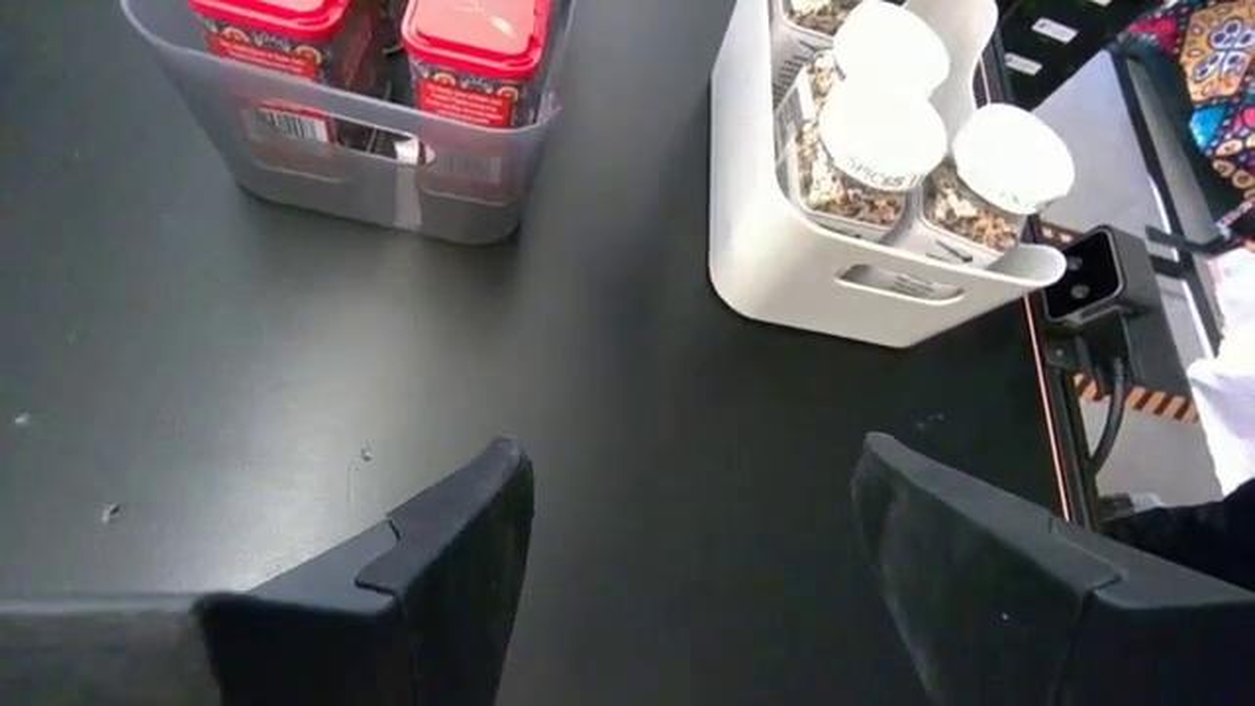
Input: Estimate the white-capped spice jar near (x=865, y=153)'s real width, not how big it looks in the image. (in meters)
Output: 0.043
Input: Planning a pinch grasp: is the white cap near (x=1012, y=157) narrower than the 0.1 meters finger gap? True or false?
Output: true
